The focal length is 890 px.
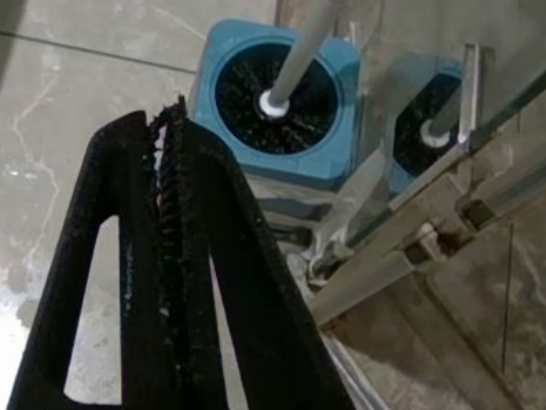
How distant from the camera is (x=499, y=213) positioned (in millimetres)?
384

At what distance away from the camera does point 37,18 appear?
2.365ft

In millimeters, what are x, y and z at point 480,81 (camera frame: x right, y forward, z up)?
(82, 400, 52)

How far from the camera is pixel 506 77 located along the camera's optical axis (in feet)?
1.249

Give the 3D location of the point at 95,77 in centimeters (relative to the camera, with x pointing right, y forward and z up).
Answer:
(-14.7, 71.9, 10.5)

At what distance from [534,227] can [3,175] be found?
408 millimetres

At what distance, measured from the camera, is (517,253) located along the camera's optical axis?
0.730 m

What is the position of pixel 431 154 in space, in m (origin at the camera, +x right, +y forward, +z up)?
(0.067, 0.430, 0.023)

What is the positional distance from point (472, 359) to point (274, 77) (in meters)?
0.260

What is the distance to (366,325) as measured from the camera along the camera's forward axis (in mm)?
656

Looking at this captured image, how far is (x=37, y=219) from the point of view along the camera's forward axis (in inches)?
26.26

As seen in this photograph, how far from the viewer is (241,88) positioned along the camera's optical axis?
0.571 m

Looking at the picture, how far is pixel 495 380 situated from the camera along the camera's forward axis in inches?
27.36

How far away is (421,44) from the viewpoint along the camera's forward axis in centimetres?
48.4
